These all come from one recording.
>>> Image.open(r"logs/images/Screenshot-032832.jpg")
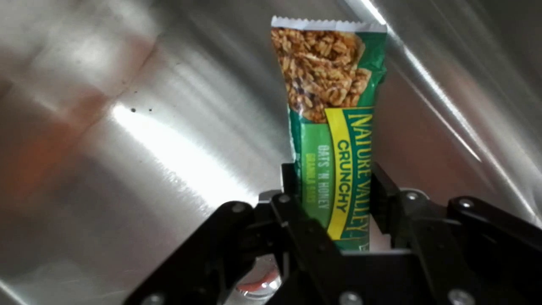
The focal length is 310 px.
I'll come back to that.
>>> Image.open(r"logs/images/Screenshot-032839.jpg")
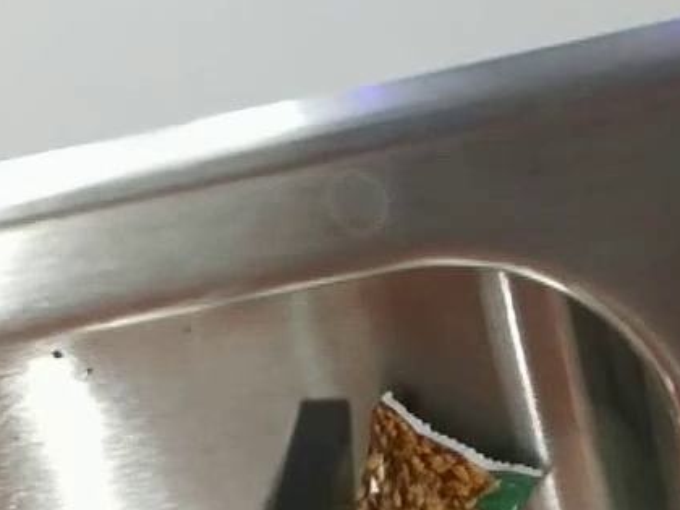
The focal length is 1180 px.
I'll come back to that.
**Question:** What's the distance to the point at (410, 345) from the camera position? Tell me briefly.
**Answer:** 34.1 centimetres.

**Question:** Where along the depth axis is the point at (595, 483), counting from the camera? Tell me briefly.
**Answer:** I'd estimate 32.5 centimetres.

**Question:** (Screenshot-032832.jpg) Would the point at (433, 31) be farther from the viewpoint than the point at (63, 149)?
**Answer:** Nope.

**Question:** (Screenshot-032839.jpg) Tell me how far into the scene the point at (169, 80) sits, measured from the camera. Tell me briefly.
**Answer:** Approximately 22.3 centimetres.

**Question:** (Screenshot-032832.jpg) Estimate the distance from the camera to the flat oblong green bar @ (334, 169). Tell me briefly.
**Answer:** 14.2 centimetres from the camera.

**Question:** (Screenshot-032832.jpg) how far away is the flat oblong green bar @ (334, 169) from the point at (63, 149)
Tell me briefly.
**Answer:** It comes to 17.7 centimetres.

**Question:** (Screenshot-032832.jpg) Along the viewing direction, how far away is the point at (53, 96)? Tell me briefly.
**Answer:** Close to 19.2 centimetres.

